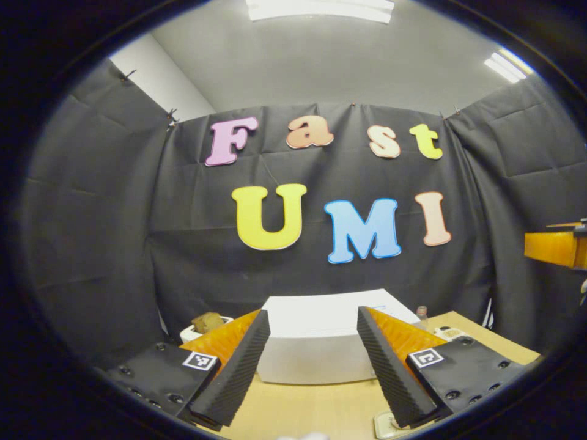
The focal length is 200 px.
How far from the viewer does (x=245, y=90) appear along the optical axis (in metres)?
1.906

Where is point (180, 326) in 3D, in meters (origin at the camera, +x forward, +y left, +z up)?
(0.759, 0.619, -0.630)

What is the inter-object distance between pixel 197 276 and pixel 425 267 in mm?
1087

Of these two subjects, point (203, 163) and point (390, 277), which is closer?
point (390, 277)

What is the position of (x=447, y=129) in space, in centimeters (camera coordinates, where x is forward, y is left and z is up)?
(93.2, -109.0, 75.7)

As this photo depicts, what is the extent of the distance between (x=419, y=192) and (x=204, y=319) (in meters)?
1.156

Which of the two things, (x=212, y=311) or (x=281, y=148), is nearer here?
(x=212, y=311)

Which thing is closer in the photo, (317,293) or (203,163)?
(317,293)

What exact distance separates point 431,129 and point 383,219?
2.884 ft

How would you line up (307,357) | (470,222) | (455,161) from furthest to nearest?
(455,161)
(470,222)
(307,357)

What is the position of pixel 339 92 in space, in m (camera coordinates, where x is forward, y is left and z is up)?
(1.819, -0.507, 1.734)

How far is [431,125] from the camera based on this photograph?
0.964m

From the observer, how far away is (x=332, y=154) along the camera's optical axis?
0.943m

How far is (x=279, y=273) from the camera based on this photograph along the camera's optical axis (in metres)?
0.816

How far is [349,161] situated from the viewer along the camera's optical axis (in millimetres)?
931

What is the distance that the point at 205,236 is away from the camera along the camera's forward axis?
0.837 m

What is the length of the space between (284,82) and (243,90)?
0.534 metres

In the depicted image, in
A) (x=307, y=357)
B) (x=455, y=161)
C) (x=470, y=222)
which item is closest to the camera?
(x=307, y=357)

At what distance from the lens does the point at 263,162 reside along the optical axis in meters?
0.953

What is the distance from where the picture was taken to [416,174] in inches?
35.37

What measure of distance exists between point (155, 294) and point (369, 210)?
46.37 inches

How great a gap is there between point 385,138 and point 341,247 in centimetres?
76.1

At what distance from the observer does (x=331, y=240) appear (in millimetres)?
850
